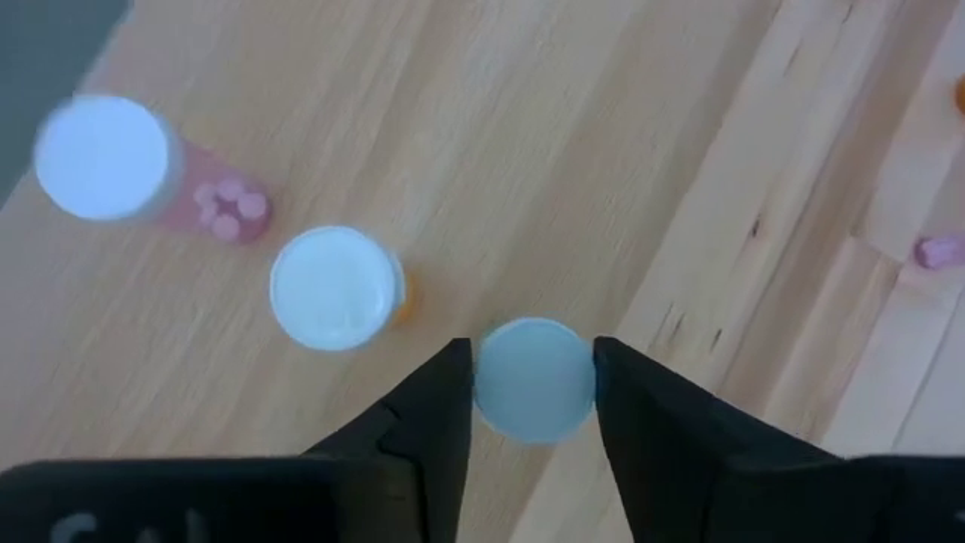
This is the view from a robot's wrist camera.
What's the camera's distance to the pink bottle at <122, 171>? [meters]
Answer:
Depth: 0.099 m.
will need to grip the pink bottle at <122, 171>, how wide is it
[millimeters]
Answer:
Something like 21 mm.
